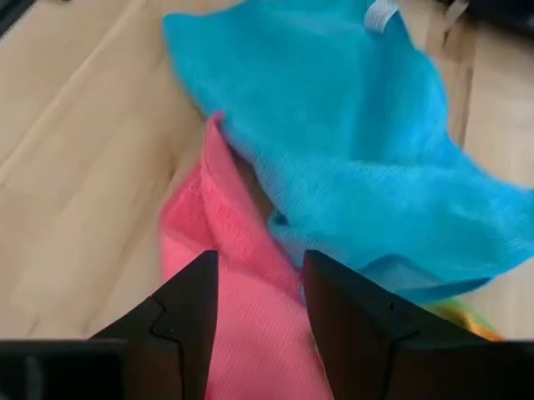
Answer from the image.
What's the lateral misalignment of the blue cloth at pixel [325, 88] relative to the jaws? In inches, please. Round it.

Right 2 inches

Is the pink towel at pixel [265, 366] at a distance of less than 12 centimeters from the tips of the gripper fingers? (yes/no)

Yes

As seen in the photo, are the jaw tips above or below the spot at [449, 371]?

Above

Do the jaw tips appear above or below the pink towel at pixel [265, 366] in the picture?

Above

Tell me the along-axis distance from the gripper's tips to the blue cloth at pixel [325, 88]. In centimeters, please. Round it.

Approx. 17 centimeters

